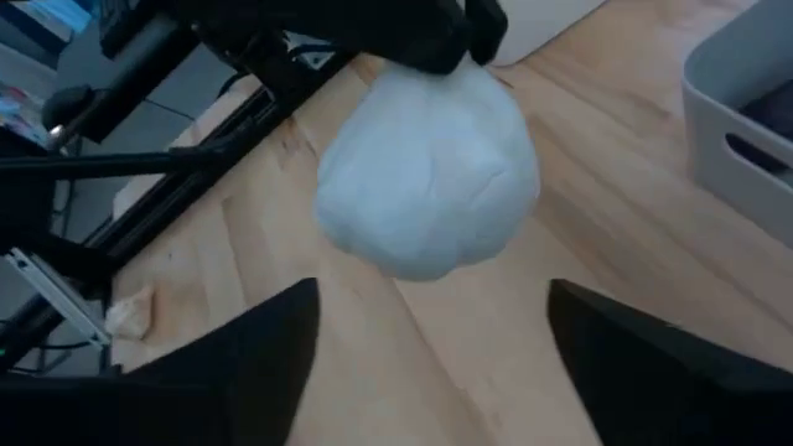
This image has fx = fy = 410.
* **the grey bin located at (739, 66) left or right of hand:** right
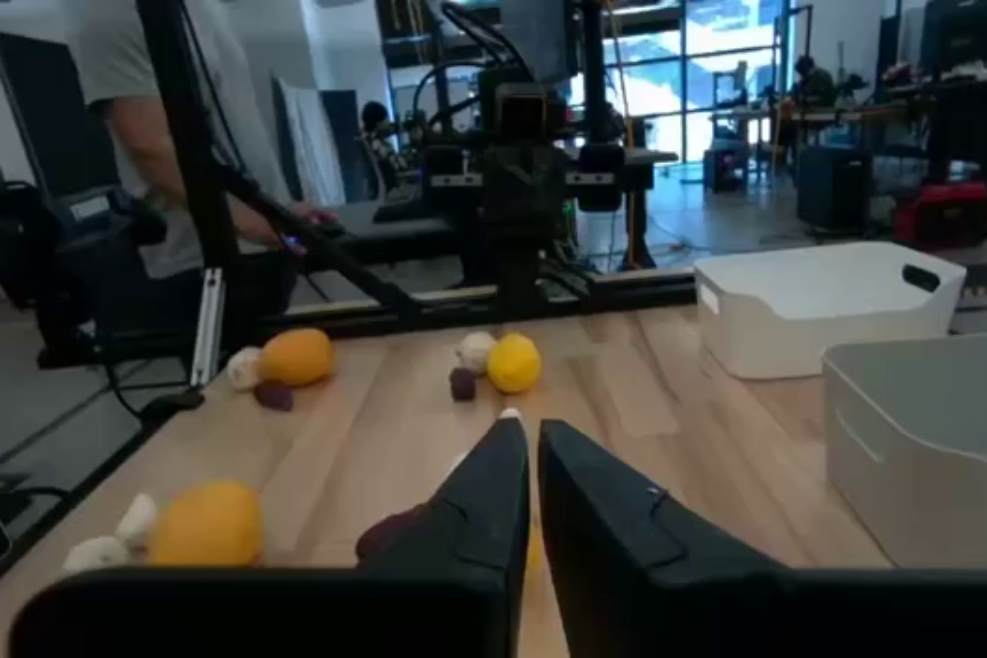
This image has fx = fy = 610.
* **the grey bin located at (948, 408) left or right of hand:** right
